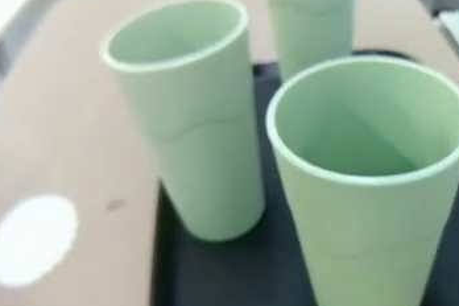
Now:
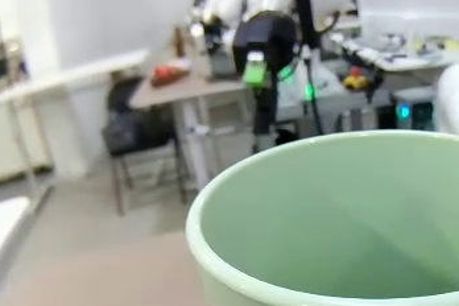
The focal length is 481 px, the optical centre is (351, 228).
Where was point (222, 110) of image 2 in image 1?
out of view
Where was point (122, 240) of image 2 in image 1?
hidden
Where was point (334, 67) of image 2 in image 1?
out of view
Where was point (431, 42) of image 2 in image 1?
out of view
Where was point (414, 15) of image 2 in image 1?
out of view
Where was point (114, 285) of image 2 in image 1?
out of view
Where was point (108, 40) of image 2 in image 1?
out of view
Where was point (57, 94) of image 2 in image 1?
out of view
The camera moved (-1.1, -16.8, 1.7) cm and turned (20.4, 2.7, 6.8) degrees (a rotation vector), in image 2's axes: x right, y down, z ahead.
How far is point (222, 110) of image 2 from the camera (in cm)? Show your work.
Match in image 1: out of view, so can't triangulate
Depth ≈ 340.5 cm
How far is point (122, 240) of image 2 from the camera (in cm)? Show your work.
Match in image 1: hidden, so can't triangulate
Depth ≈ 246.9 cm
